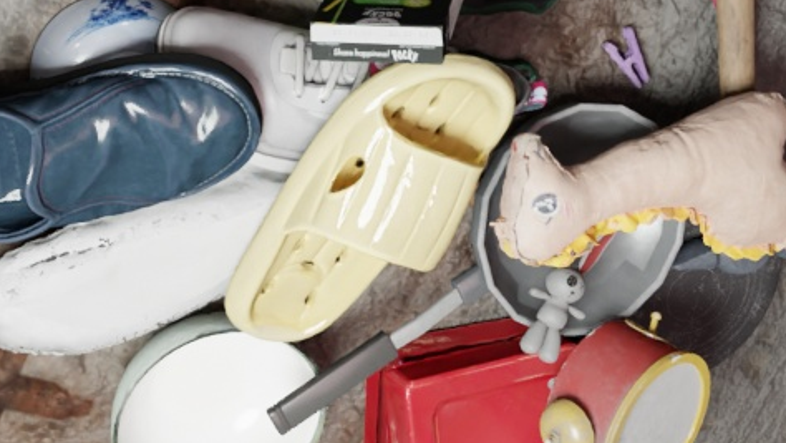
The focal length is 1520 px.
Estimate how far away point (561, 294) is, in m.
1.085
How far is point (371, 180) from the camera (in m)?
0.934
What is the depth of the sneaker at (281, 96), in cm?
100.4
